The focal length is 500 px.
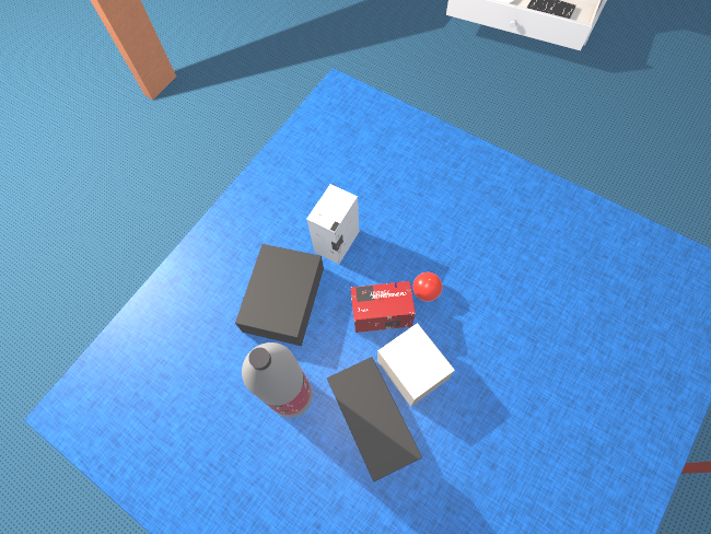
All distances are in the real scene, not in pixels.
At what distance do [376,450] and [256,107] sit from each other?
64.40 inches

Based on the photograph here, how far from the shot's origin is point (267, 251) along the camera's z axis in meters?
1.047

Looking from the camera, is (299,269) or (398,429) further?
(299,269)

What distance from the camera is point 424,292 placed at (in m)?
1.018

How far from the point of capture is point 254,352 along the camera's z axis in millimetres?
706

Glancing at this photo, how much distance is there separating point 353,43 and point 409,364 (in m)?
1.774

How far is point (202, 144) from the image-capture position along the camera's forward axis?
6.692ft

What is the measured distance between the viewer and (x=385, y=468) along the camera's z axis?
897 mm

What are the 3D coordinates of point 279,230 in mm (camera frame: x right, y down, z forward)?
(-175, -84, 1141)

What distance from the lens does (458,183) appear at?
3.867 ft

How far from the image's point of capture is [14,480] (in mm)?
1524

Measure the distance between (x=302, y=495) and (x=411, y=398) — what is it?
271 millimetres

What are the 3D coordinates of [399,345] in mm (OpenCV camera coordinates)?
(83, 148, 937)

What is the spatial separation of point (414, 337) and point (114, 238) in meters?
1.412

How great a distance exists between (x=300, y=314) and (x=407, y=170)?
0.453 m

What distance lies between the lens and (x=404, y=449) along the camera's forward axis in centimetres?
91.1

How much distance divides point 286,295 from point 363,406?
0.266 metres

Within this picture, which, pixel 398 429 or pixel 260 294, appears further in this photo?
pixel 260 294

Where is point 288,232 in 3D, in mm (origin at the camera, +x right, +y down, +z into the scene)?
(-155, -79, 1138)

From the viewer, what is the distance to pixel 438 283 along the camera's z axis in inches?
40.21
